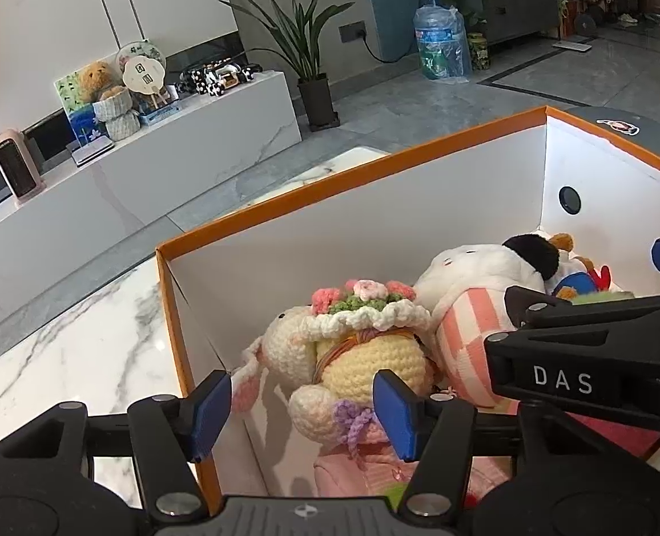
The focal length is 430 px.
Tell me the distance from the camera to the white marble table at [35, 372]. Around 328 mm.
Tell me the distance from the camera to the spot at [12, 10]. Around 956 mm.
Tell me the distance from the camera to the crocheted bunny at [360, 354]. Around 186 mm.
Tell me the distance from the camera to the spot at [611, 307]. Around 113 mm.
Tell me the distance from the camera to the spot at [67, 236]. Around 1209 mm.
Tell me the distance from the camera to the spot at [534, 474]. Around 62 mm.
